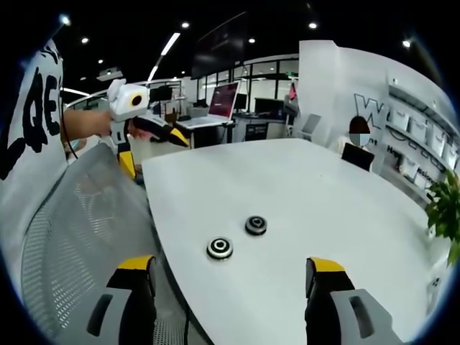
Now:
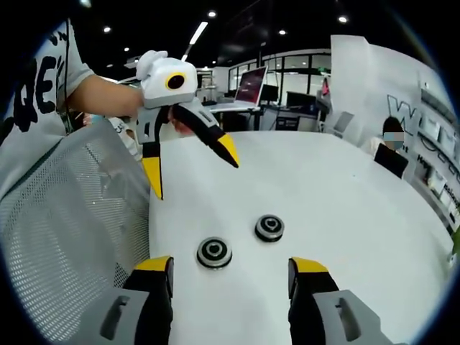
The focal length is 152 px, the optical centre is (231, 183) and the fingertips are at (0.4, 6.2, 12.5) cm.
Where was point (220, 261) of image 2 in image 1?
[226, 253]
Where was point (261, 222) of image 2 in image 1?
[249, 221]
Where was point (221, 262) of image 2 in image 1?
[226, 254]
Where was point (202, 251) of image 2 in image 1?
[211, 246]
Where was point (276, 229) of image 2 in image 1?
[261, 225]
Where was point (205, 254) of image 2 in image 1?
[214, 249]
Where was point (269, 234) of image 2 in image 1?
[257, 229]
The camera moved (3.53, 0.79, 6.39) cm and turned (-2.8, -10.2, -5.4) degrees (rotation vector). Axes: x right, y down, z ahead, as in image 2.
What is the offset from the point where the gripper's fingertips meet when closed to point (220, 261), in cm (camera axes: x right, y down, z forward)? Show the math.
Match in image 1: (226, 253)
Lens distortion: small
With the camera's turn undone = (226, 253) rotated by (2.8, 10.2, 5.4) degrees = (247, 245)
Disparity in x = 247 - 220 = 27 px
Pixels from centre = 247 - 231 = 16 px
Depth = (focal length * move right - pixels from centre * move ahead) / disparity = (152 * 3.53 - 16 * 6.39) / 27 = (536.56 - 102.24) / 27 = 434.32 / 27 = 16.1 cm
Right of the camera ≈ -1.2 cm
Down from the camera ≈ 9.1 cm
Offset = (right, down, depth) - fingertips = (-1.2, 9.1, 16.1) - (0.4, 6.2, 12.5) = (-1.6, 2.9, 3.6) cm
Between the fingers? no
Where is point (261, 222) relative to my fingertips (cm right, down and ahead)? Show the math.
Match in image 1: (249, 221)
Lens distortion: small
With the camera's turn undone = (249, 221) rotated by (2.8, 10.2, 5.4) degrees = (273, 217)
Disparity in x = 273 - 261 = 12 px
Pixels from centre = 273 - 231 = 42 px
Depth = (focal length * move right - pixels from centre * move ahead) / disparity = (152 * 3.53 - 42 * 6.39) / 12 = (536.56 - 268.38) / 12 = 268.18 / 12 = 22.3 cm
Right of the camera ≈ 4.6 cm
Down from the camera ≈ 5.9 cm
Offset = (right, down, depth) - fingertips = (4.6, 5.9, 22.3) - (0.4, 6.2, 12.5) = (4.2, -0.3, 9.8) cm
Between the fingers? no
